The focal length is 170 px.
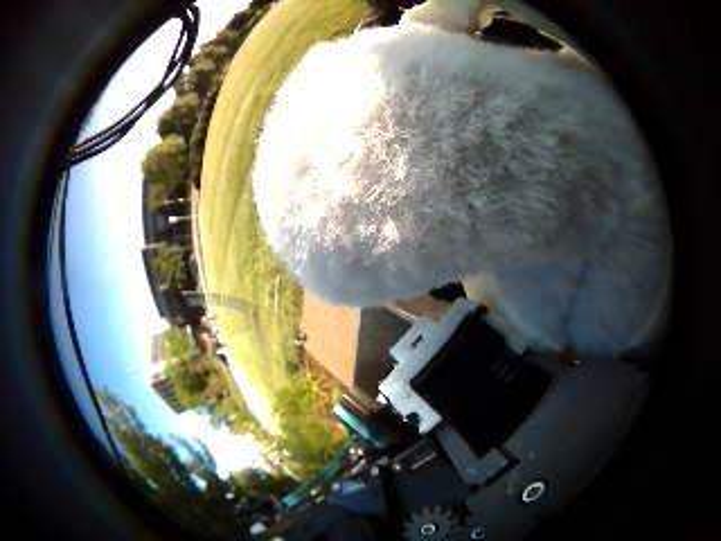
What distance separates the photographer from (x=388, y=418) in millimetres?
293

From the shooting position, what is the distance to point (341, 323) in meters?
1.425

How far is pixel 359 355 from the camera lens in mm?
1394

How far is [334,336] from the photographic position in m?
1.534

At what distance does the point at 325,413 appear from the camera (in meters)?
1.486

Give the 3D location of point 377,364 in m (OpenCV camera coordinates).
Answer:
(0.152, 0.815, 1.299)

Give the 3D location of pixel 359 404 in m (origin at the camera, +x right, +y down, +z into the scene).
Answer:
(0.001, 0.310, 0.316)

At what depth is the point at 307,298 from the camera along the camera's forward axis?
1.659 meters

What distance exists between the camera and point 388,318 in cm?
112.1

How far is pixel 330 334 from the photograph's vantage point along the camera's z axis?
5.136 feet

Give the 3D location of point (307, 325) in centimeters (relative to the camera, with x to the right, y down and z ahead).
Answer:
(-56.7, 65.8, 178.2)

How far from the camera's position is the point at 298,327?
190.5 cm
